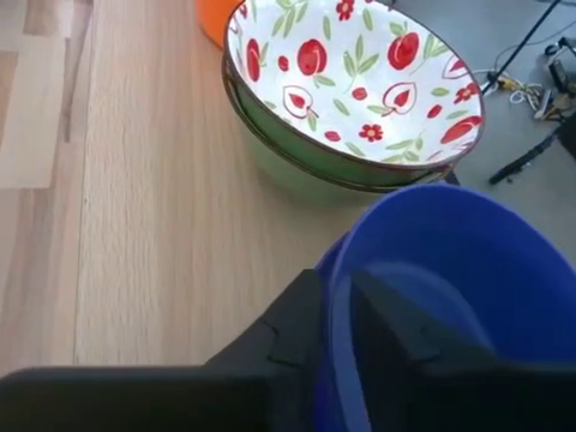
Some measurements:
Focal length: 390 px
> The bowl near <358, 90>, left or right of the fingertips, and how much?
22 mm to the right, roughly.
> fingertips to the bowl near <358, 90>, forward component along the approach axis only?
140 mm along the approach axis.
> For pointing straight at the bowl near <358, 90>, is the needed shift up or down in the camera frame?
Up.
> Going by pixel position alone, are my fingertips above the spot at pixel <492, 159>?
No.
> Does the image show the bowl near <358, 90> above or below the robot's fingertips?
In the image, the bowl near <358, 90> is above the robot's fingertips.
